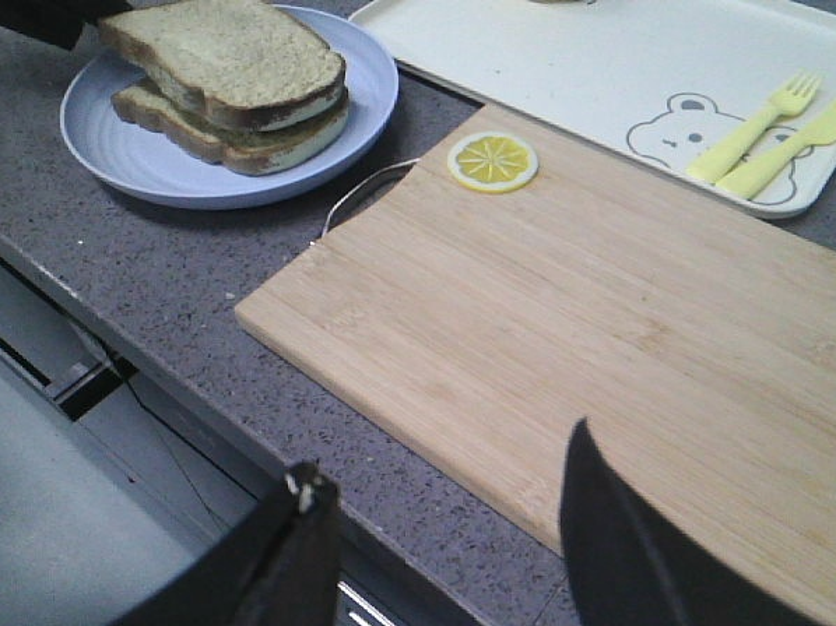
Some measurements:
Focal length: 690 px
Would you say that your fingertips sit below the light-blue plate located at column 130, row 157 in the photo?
yes

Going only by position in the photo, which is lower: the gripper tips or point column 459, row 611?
point column 459, row 611

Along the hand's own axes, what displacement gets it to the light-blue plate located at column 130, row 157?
left 209 millimeters, up 9 millimeters and forward 376 millimeters

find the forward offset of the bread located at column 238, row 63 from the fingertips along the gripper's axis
372 millimeters

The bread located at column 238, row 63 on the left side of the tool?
yes

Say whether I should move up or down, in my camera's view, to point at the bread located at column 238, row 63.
up

